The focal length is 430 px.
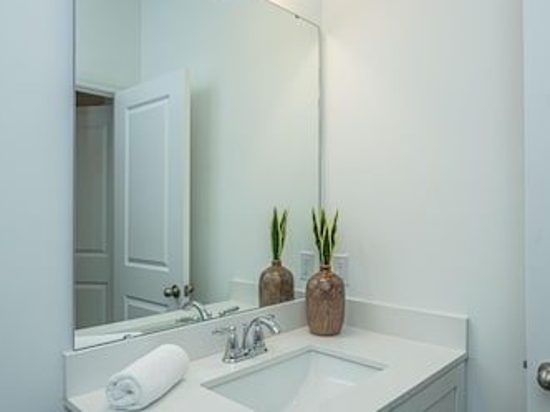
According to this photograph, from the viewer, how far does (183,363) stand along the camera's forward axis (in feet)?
3.43

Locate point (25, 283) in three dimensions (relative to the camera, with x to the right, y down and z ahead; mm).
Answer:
(-538, 170, 962)

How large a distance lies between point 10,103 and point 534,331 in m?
1.30

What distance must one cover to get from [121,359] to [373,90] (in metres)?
1.15

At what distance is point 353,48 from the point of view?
1.56m

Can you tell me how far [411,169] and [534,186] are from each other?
43cm

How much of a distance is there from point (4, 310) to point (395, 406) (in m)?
0.87

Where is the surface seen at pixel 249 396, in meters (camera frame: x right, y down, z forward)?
(-0.06, 0.51, 1.16)

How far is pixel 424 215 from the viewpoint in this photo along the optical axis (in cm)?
136

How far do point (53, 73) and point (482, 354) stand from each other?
1362 mm

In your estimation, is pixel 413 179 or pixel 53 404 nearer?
pixel 53 404

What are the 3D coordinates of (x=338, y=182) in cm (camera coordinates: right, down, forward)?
(24, -9, 160)

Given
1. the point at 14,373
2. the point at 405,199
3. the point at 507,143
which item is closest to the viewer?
the point at 14,373

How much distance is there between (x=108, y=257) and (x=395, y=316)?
91cm

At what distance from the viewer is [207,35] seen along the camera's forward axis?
4.41ft

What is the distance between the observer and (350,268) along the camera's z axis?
5.12 ft

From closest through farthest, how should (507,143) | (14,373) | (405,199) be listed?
(14,373) → (507,143) → (405,199)

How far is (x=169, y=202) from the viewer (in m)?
1.24

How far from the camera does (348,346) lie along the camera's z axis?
1337 mm

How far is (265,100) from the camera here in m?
1.52

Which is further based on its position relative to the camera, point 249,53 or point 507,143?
point 249,53

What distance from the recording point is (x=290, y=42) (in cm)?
157

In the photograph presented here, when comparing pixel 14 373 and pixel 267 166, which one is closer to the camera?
pixel 14 373
